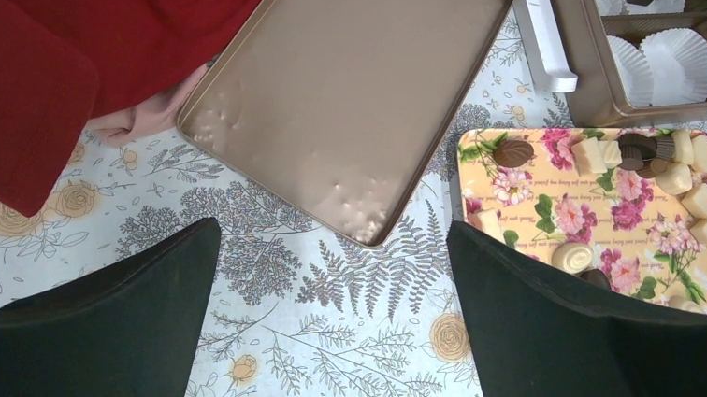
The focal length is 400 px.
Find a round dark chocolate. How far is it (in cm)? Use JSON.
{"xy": [513, 151], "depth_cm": 37.0}
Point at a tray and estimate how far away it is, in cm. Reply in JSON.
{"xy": [324, 102], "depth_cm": 36.6}
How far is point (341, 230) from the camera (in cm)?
34.5
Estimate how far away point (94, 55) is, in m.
0.30
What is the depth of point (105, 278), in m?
0.09
